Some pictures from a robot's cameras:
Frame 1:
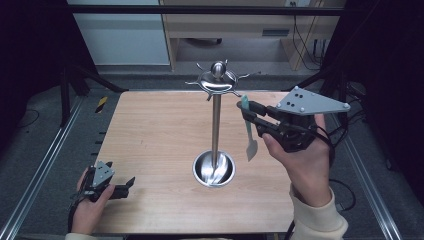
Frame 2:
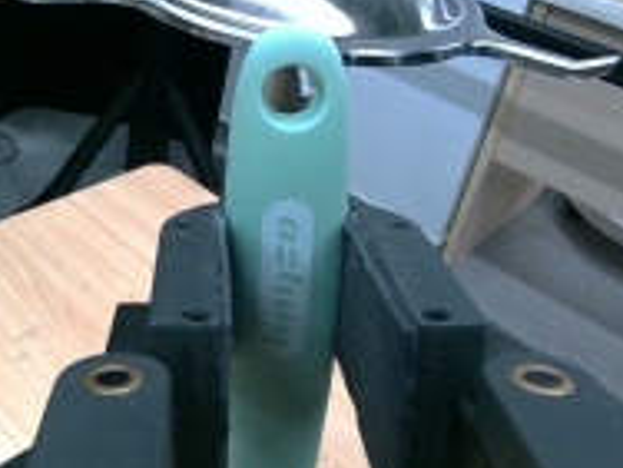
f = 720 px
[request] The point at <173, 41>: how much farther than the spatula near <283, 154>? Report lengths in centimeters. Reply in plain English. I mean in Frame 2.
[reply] Compared with the spatula near <283, 154>, the point at <173, 41> is farther from the lens by 157.5 cm.
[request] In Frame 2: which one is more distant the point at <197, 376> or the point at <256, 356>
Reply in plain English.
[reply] As for the point at <197, 376> and the point at <256, 356>, the farther away is the point at <256, 356>.
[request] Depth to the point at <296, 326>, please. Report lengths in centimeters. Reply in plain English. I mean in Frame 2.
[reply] The point at <296, 326> sits 10.8 cm from the camera.
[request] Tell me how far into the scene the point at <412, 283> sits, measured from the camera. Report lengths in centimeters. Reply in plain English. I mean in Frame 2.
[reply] The z-distance from the camera to the point at <412, 283> is 8.5 cm.
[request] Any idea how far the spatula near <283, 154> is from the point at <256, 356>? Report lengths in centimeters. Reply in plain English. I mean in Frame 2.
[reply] The distance separating the spatula near <283, 154> and the point at <256, 356> is roughly 3.4 cm.
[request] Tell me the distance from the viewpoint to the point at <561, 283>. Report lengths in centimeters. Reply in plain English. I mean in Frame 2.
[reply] Measured from the camera, the point at <561, 283> is 183.8 cm away.
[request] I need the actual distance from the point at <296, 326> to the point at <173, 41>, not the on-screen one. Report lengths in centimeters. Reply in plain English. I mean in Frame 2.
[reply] Taking depth into account, the point at <296, 326> and the point at <173, 41> are 166.3 cm apart.
